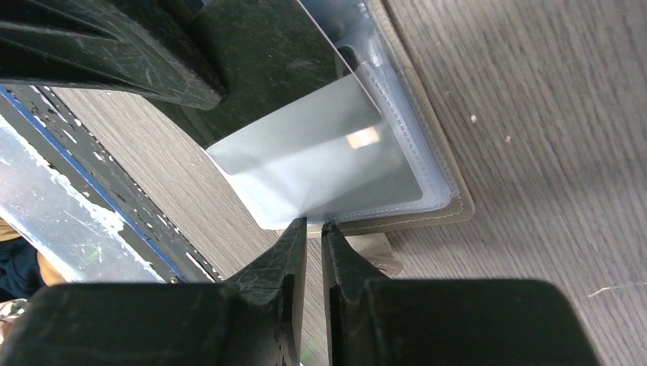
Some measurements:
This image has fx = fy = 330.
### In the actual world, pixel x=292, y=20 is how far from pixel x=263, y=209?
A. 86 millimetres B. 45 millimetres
A

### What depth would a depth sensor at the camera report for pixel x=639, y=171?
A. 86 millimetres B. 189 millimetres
A

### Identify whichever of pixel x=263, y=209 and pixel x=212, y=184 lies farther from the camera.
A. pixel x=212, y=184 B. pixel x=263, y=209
A

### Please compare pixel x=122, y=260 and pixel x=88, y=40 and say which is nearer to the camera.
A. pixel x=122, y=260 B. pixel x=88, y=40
B

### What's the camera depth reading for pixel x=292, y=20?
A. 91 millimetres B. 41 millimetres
A

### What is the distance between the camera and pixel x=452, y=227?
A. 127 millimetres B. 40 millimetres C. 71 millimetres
A

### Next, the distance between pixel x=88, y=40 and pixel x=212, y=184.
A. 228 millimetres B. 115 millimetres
B

